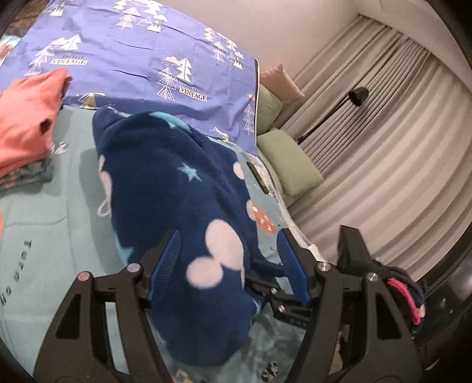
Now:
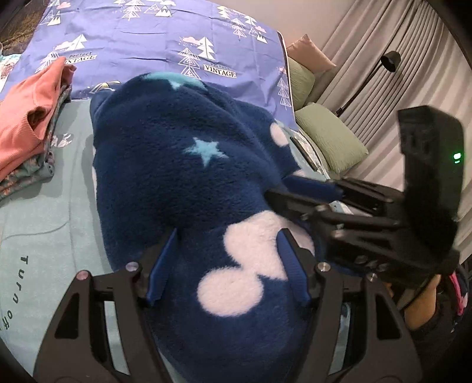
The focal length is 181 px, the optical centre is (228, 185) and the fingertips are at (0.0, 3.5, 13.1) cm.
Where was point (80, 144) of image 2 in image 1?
[75, 153]
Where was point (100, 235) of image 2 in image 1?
[97, 230]
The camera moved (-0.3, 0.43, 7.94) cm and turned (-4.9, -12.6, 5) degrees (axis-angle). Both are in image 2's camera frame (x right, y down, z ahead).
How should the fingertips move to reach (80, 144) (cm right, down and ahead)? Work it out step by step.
Same point in image 1: (75, 153)
Lens distortion: too large to triangulate
Depth by eye ~ 18.4 cm
Right of the camera ~ -20.5 cm
Down from the camera ~ -5.6 cm
From the fingertips = (right, down, depth) - fingertips = (-20.5, -5.6, 18.4) - (0.0, 3.5, 13.1) = (-20.5, -9.1, 5.3) cm
Between the fingers? no
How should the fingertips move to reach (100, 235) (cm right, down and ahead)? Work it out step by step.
Same point in image 1: (97, 230)
Lens distortion: too large to triangulate
Depth by eye ~ 14.0 cm
Right of the camera ~ -12.5 cm
Down from the camera ~ 4.9 cm
From the fingertips = (right, down, depth) - fingertips = (-12.5, 4.9, 14.0) - (0.0, 3.5, 13.1) = (-12.5, 1.4, 0.9) cm
Between the fingers? no
